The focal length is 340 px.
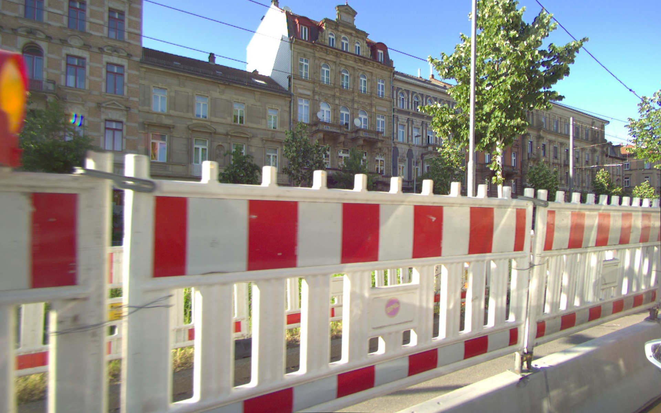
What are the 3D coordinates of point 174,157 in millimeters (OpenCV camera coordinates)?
(-12232, -3842, 26166)

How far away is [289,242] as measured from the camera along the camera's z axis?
520 inches

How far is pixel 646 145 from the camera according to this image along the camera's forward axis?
12115mm

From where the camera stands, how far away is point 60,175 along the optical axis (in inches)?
739

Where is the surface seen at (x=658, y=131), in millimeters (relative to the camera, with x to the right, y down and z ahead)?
(11438, -2628, 11914)

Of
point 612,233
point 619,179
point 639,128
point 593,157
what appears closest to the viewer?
point 612,233

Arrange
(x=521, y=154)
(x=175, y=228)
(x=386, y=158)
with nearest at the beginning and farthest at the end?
1. (x=175, y=228)
2. (x=386, y=158)
3. (x=521, y=154)

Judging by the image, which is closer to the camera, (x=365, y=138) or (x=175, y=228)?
(x=175, y=228)

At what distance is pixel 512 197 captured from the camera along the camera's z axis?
48.2 meters

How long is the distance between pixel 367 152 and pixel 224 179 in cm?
1712

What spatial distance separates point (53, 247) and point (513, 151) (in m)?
52.6

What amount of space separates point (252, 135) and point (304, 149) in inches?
583

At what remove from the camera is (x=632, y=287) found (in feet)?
9.85

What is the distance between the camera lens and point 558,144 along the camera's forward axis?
5486 centimetres

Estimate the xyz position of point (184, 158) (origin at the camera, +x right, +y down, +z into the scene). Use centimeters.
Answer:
(-1161, -383, 2653)

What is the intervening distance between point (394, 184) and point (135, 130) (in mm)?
24502

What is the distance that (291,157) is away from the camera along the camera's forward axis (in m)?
14.7

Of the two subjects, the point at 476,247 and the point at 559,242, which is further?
the point at 559,242

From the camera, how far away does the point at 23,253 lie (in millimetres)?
9106

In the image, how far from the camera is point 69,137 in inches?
758

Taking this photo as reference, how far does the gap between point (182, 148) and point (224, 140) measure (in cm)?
330

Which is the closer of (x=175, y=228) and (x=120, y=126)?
(x=175, y=228)

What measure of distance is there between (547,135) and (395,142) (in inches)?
1234
